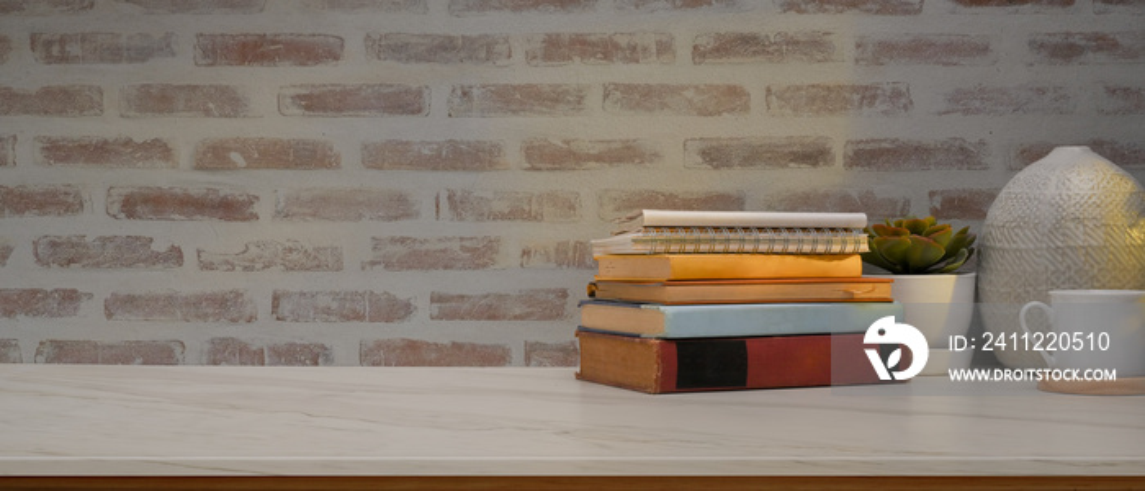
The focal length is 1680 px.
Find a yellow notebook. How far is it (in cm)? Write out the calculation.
Pixel: (730, 267)
Endpoints: (599, 267), (861, 264)
Size in the image = √((861 - 599)² + (267 - 264)²) = 262 px
Actual size ≈ 20.2 cm
Depth = focal length × actual size / size in the image = 1680 × 20.2 / 262 = 129.5 cm
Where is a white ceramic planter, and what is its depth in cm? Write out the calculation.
Pixel: (938, 313)
Endpoints: (924, 275), (956, 367)
Size in the image = √((956 - 924)² + (367 - 275)²) = 97 px
Actual size ≈ 8.0 cm
Depth = focal length × actual size / size in the image = 1680 × 8.0 / 97 = 138.6 cm
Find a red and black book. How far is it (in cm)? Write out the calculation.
Pixel: (723, 362)
Endpoints: (583, 362), (907, 362)
Size in the image = 907 - 583 = 324 px
Actual size ≈ 24.5 cm
Depth = focal length × actual size / size in the image = 1680 × 24.5 / 324 = 127.0 cm
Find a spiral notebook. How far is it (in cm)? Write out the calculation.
Pixel: (735, 241)
Endpoints: (591, 241), (866, 238)
Size in the image = √((866 - 591)² + (241 - 238)²) = 275 px
Actual size ≈ 21.2 cm
Depth = focal length × actual size / size in the image = 1680 × 21.2 / 275 = 129.5 cm
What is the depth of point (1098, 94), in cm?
155.2
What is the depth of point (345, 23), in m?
1.550
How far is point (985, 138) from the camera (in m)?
1.555
